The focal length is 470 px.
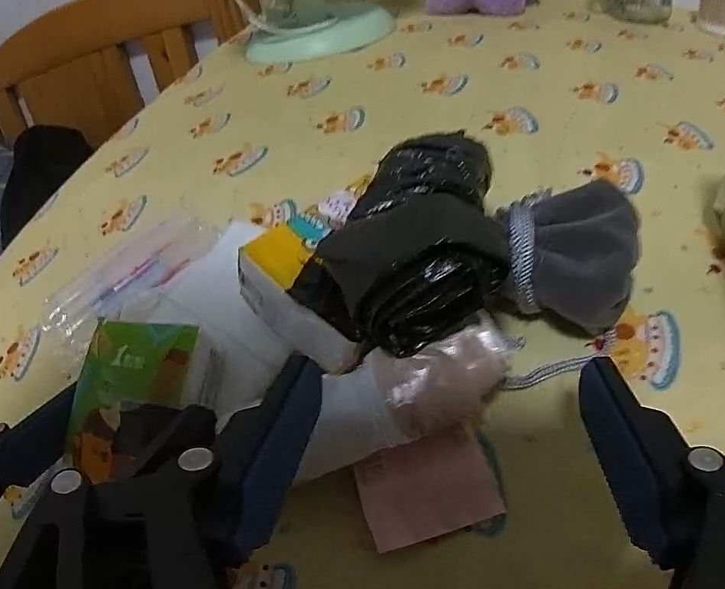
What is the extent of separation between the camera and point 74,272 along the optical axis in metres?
0.252

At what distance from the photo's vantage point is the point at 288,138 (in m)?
0.310

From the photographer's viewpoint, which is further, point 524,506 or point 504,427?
point 504,427

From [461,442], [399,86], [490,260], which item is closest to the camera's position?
[490,260]

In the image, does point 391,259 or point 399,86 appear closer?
point 391,259

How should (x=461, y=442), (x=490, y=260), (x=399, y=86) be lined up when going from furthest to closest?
(x=399, y=86) → (x=461, y=442) → (x=490, y=260)

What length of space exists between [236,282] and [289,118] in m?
0.195

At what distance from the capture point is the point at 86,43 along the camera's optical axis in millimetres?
697

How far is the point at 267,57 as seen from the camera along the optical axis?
17.50 inches

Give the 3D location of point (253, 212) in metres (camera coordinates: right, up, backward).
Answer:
(-0.061, 0.044, -0.257)

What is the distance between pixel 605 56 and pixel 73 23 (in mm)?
898

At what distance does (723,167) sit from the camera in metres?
0.210

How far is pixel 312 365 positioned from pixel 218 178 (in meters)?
0.209

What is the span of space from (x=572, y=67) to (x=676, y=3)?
0.346 metres

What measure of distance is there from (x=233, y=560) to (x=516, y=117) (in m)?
0.292

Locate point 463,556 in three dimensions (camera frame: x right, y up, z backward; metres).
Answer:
(0.026, -0.077, -0.120)

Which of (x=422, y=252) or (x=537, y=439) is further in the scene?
(x=537, y=439)

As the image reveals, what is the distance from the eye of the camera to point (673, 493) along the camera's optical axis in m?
0.062

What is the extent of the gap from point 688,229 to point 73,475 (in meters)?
0.249

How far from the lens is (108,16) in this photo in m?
0.649

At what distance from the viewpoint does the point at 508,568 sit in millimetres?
115

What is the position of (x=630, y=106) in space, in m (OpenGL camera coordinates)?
(0.184, 0.130, -0.273)

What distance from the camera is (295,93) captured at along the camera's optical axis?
1.214 feet
